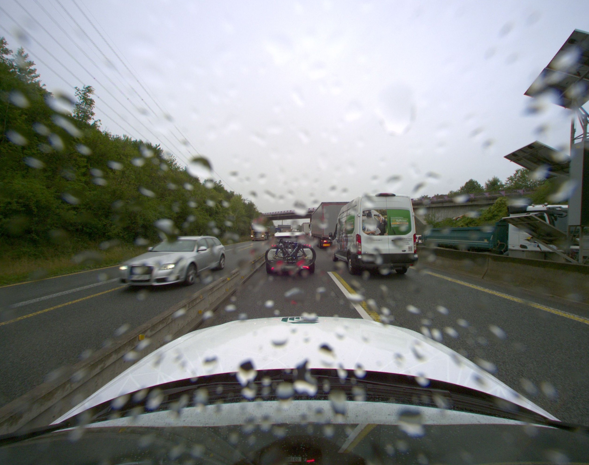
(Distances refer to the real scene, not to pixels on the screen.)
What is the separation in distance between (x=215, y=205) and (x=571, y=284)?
40.2 metres

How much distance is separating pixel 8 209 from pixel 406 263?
16279 millimetres

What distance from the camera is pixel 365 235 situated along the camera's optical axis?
23.4 ft

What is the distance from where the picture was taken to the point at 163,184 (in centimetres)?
2695

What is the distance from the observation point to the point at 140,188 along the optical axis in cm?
2252

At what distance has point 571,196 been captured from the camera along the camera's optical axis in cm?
561

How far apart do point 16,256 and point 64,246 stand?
2.23 m

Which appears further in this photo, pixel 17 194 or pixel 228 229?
pixel 228 229

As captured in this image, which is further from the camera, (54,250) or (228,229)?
(228,229)

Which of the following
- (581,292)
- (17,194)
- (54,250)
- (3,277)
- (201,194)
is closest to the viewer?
(581,292)

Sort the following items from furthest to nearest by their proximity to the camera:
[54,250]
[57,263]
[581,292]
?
[54,250], [57,263], [581,292]

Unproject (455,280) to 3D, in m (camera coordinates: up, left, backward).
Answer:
(-1.46, -4.97, -6.92)

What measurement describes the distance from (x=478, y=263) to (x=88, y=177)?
82.6 ft

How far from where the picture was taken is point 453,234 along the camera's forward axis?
44.6ft

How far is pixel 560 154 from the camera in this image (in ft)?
20.8

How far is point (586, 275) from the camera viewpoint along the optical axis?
15.5ft

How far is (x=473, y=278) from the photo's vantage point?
23.6ft

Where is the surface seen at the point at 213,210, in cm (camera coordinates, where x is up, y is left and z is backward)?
(358, 1305, -3691)

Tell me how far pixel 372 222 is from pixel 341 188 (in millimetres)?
11667

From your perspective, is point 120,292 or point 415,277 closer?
point 120,292

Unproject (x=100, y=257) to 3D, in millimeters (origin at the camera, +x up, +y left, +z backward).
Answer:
(-1311, 10376, -12238)

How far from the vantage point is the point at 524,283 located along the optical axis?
588 centimetres

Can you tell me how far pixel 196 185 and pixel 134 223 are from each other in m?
25.7
